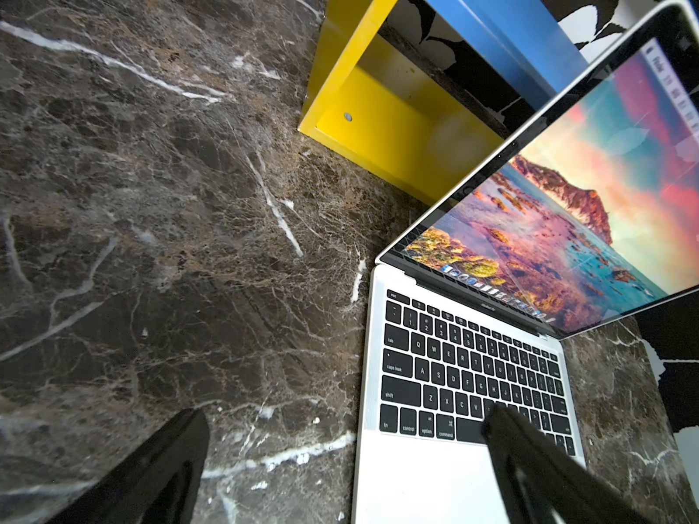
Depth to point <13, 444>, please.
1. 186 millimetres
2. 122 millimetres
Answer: 2.
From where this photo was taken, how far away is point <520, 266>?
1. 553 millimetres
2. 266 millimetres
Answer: 2.
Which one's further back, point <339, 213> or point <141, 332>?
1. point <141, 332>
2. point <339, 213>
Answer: 2.
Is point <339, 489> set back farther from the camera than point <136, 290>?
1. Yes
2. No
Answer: 1.
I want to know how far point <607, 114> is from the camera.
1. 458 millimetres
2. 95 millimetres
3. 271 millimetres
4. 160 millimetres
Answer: 4.
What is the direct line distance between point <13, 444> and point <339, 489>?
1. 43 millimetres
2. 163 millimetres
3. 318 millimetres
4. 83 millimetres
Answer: 2.
